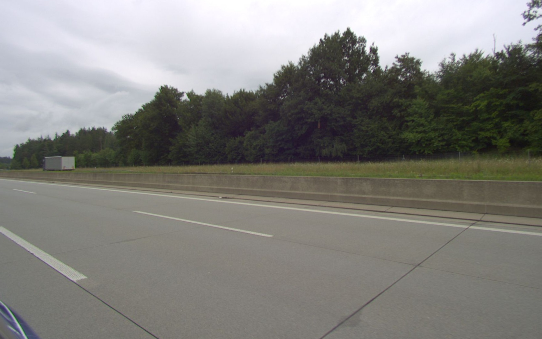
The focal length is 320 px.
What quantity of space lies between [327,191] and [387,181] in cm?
237

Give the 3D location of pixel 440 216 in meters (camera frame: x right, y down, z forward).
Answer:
(4.77, 1.29, 9.10)

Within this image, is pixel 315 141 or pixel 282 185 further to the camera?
pixel 315 141

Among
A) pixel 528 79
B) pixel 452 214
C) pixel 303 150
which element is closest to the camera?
pixel 452 214

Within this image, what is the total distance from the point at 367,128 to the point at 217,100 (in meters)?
40.6

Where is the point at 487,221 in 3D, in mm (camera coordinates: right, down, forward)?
(5576, 1291, 8313)

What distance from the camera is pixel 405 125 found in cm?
4589

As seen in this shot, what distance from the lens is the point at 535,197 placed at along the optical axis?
27.4 feet

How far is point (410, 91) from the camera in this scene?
47626 mm

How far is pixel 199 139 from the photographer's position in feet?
241

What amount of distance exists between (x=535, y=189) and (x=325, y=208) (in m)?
5.64

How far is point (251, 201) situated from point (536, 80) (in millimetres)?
46468

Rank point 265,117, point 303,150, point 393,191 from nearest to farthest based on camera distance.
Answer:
point 393,191
point 303,150
point 265,117

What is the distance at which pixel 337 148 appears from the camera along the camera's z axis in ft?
164

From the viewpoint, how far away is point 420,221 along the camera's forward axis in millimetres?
8188

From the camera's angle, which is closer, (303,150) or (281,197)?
(281,197)

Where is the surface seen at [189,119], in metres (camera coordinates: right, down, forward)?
(-19.96, -11.99, 78.95)

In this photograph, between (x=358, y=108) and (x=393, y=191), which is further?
(x=358, y=108)

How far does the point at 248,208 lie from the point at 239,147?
189ft

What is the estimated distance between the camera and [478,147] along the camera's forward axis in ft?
137

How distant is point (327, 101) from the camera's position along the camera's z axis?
52287 millimetres

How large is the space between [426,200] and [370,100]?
43143mm

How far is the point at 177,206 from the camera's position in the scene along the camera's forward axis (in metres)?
11.9
